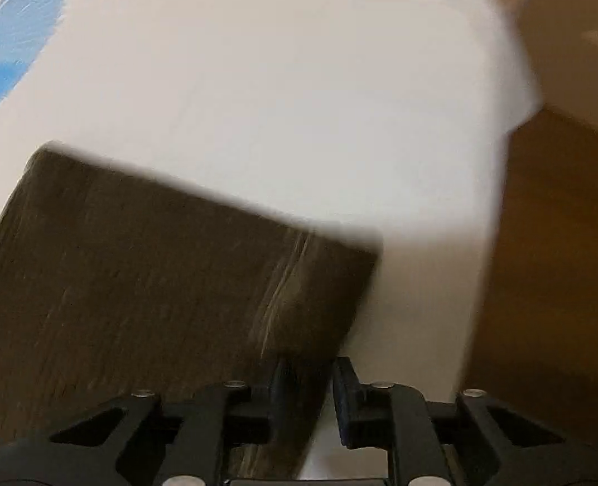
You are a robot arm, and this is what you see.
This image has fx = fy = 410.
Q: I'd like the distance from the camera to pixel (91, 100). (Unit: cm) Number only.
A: 25.4
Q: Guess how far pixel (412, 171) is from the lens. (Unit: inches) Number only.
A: 8.8
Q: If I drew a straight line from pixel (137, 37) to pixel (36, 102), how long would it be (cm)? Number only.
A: 9.2
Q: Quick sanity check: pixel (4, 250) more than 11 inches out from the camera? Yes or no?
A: No
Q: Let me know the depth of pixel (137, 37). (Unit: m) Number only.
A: 0.274
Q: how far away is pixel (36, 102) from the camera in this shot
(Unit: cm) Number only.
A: 25.9
